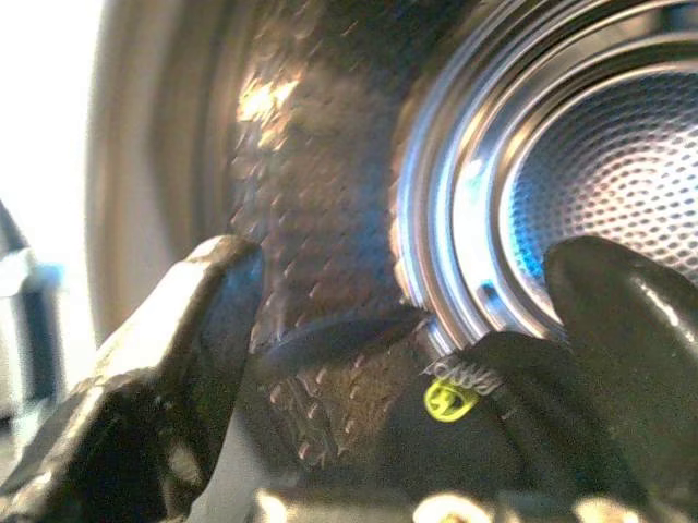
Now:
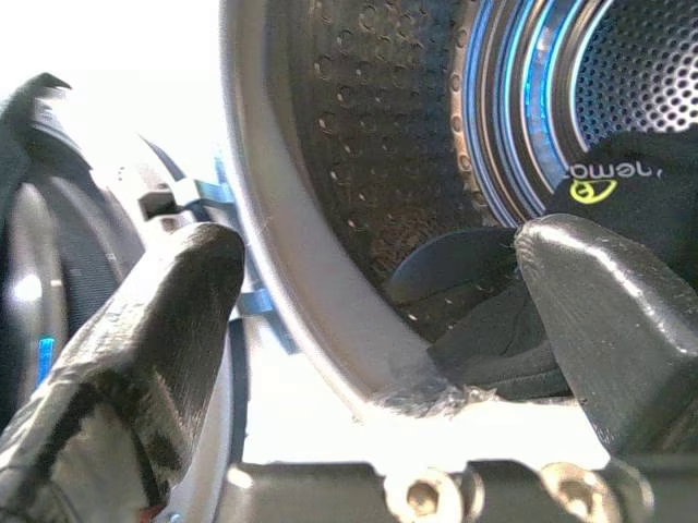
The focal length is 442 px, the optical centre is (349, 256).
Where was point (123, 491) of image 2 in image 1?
on the gripper
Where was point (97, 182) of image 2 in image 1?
out of view
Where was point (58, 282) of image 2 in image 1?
out of view
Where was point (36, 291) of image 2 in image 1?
out of view
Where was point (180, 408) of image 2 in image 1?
on the gripper
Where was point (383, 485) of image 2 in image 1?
on the gripper
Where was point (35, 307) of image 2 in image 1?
out of view
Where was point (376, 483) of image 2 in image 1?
on the gripper
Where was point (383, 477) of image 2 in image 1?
on the gripper
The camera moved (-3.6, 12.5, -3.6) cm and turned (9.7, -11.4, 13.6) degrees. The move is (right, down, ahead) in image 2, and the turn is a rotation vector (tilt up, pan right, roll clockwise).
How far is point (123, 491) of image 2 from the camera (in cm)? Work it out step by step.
Same point in image 1: it moves with the camera, so can't triangulate
Depth ≈ 6.2 cm
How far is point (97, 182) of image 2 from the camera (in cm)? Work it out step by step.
Same point in image 1: out of view, so can't triangulate
Depth ≈ 28.7 cm
